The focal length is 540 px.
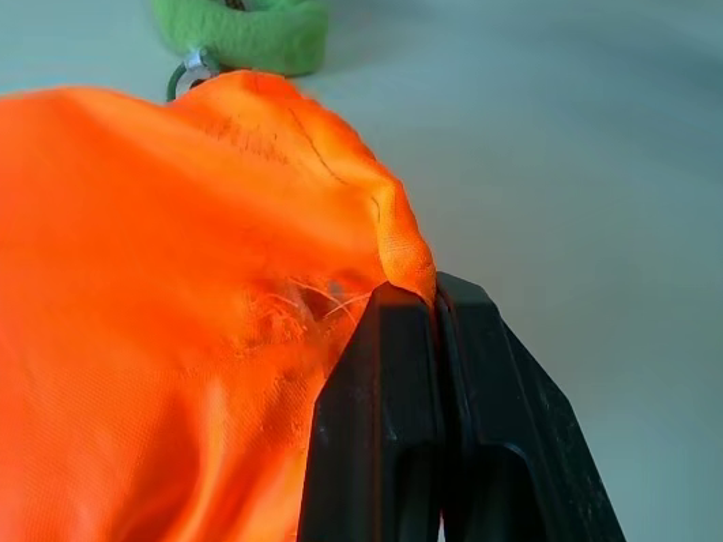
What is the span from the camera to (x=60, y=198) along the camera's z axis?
0.381 feet

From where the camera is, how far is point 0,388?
9.6 centimetres

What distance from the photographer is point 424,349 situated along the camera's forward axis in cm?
7.2

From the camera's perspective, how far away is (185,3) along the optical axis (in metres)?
0.194

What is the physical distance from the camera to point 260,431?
9.2 centimetres

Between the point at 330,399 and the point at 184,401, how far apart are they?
39 mm

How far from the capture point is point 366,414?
0.064 m

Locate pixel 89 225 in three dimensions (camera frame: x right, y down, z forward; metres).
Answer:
(-0.058, -0.010, 0.114)

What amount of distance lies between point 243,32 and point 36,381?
148 millimetres

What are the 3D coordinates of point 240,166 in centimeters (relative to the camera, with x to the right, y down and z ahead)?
(-2.7, -2.3, 11.8)

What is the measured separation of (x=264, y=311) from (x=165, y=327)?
1.9 centimetres

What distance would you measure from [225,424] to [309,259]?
0.037 metres

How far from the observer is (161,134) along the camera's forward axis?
0.402 feet

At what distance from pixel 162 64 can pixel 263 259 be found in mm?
139

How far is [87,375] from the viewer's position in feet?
0.316

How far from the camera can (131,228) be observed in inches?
4.52

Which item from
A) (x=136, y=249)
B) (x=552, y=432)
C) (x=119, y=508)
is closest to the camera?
(x=552, y=432)

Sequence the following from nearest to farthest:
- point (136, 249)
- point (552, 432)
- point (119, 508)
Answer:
point (552, 432) → point (119, 508) → point (136, 249)

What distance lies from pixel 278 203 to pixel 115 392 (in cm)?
4.9

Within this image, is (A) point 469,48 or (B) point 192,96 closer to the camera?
(B) point 192,96

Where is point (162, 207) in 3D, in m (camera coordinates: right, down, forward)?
(-0.044, -0.014, 0.118)

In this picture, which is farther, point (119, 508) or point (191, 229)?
point (191, 229)
